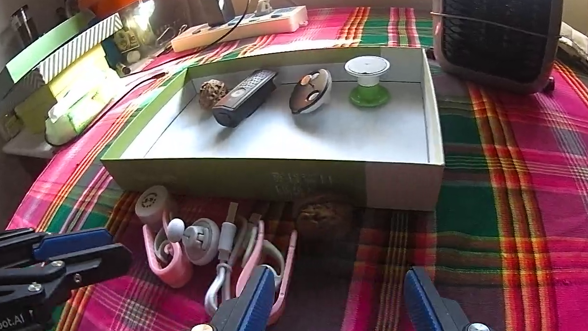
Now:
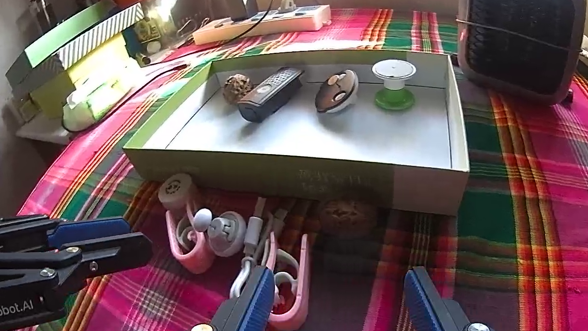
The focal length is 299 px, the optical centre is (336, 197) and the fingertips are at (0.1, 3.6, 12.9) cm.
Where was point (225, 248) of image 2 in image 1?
[201, 257]
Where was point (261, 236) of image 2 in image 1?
[235, 242]
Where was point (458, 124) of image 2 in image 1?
[433, 118]
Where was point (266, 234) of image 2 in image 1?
[240, 239]
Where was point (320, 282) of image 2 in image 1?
[296, 286]
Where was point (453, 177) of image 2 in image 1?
[428, 172]
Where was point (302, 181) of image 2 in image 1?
[275, 184]
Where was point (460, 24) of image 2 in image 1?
[434, 17]
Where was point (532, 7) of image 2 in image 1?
out of view
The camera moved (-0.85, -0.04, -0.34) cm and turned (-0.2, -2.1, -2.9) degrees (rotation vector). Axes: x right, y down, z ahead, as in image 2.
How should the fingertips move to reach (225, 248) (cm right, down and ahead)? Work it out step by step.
Same point in image 1: (201, 257)
Lens distortion: too large to triangulate
Depth by eye ≈ 15.1 cm
Right of the camera ≈ -5.9 cm
Down from the camera ≈ 2.7 cm
Offset = (right, down, depth) - fingertips = (-5.9, 2.7, 15.1) - (0.1, 3.6, 12.9) = (-6.0, -0.9, 2.2) cm
If I closed now, would that point be between the fingertips? no
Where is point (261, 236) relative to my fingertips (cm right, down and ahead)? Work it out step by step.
Same point in image 1: (235, 242)
Lens distortion: too large to triangulate
Depth by eye ≈ 15.3 cm
Right of the camera ≈ -4.0 cm
Down from the camera ≈ 2.0 cm
Offset = (right, down, depth) - fingertips = (-4.0, 2.0, 15.3) - (0.1, 3.6, 12.9) = (-4.1, -1.6, 2.4) cm
If I closed now, would that point be between the fingertips? no
